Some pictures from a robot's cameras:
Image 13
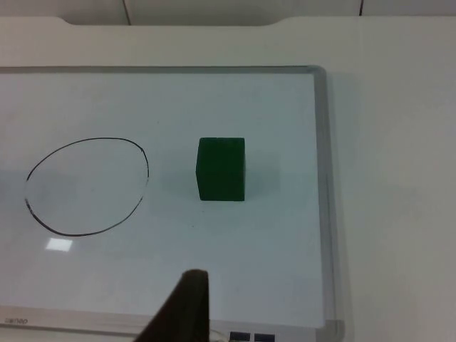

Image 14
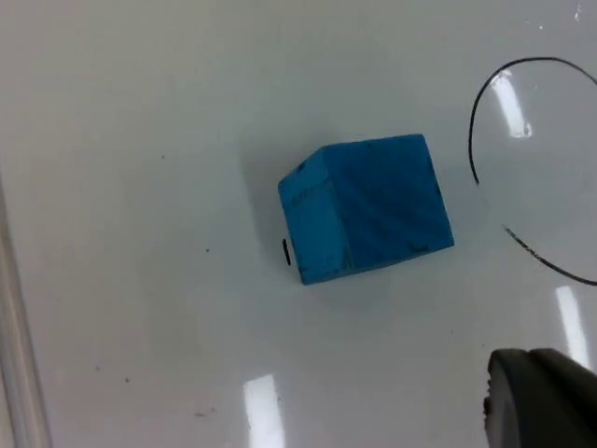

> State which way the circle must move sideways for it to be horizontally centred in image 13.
Right.
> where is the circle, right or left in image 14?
Right.
